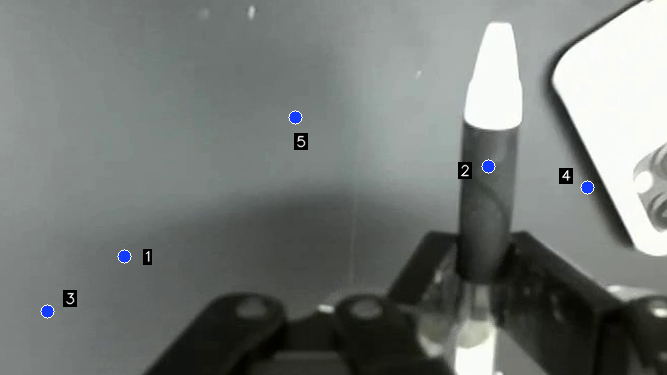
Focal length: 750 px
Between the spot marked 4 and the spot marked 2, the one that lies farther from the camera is the spot marked 4.
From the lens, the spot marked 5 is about 22.3 cm away.
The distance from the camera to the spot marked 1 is 22.3 cm.
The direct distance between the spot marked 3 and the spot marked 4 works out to 17.1 cm.
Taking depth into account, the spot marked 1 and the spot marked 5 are 6.5 cm apart.
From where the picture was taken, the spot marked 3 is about 22.2 cm away.
